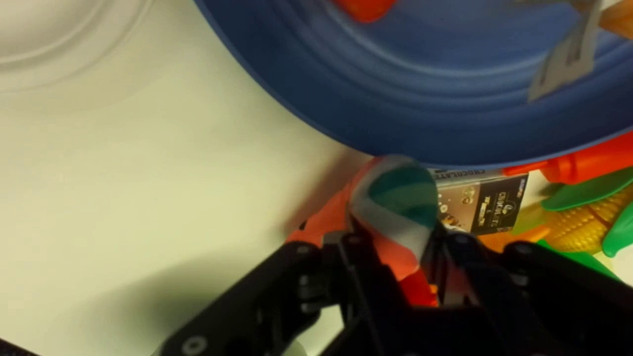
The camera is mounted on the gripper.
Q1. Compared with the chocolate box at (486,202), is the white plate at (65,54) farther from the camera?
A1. No

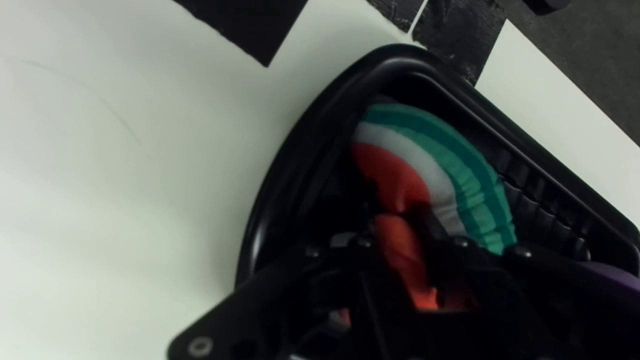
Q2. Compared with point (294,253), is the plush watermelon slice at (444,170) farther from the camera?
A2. Yes

